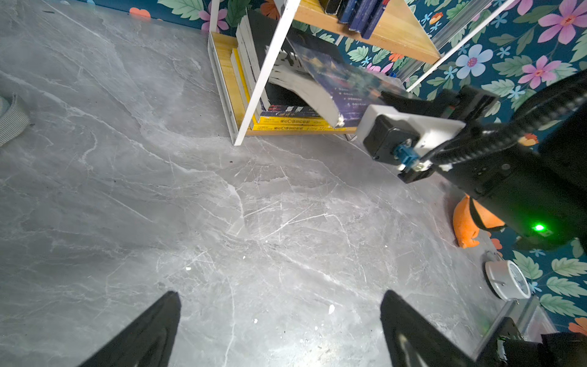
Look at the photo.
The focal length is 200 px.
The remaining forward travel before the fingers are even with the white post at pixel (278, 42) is 17 cm.
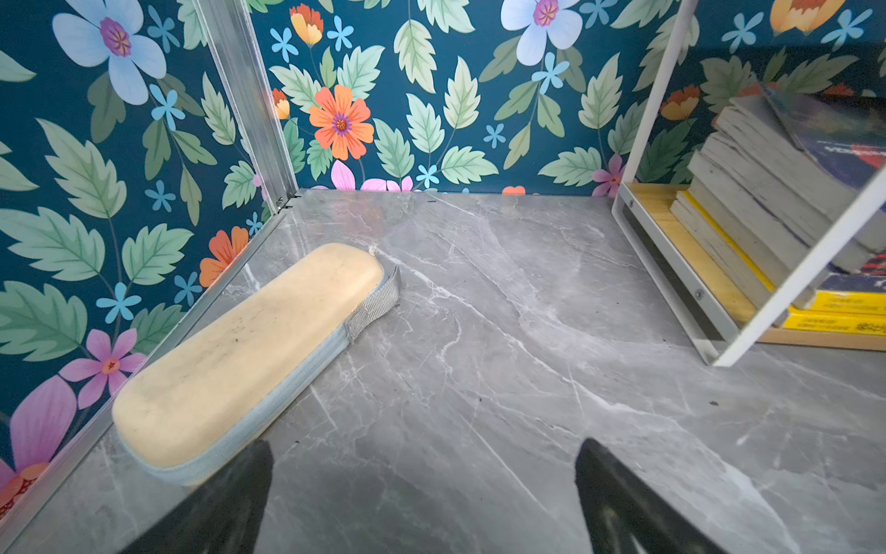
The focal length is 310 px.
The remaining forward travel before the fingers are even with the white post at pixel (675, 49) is 26 cm.
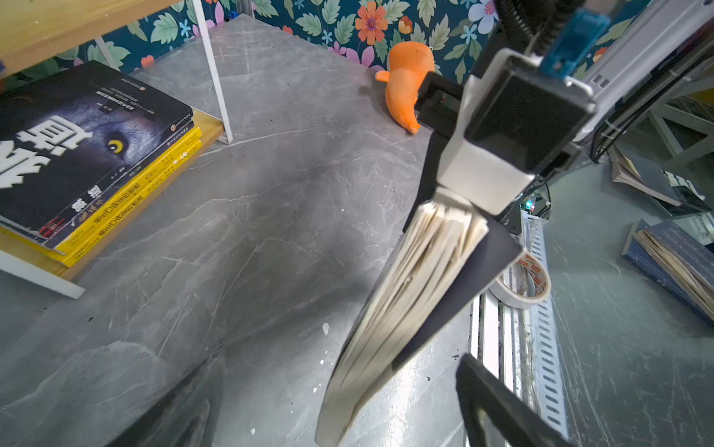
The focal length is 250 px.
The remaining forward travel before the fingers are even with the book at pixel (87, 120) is 25 cm.
